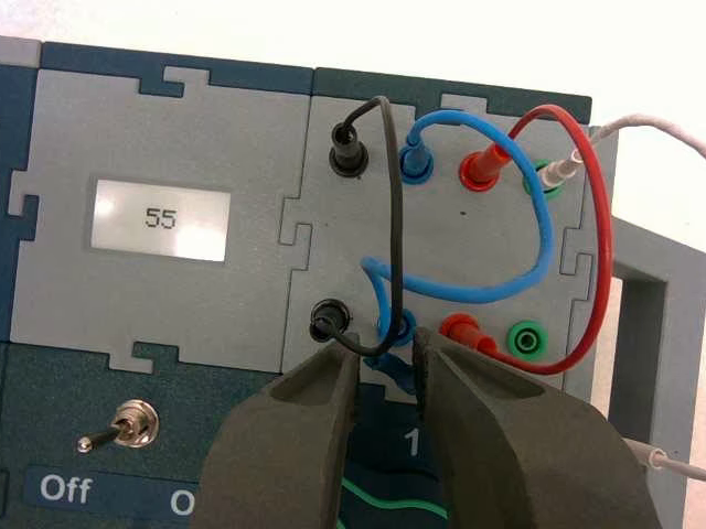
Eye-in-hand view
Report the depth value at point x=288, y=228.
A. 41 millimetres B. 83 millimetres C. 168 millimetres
C. 168 millimetres
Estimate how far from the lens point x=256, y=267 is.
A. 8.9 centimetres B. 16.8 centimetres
B. 16.8 centimetres
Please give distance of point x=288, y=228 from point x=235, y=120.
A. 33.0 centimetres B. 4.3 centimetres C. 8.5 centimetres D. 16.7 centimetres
B. 4.3 centimetres
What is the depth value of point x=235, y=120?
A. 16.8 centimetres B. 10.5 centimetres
A. 16.8 centimetres
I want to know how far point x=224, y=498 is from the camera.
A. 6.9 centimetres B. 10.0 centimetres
A. 6.9 centimetres
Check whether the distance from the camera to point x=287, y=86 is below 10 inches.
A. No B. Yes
B. Yes
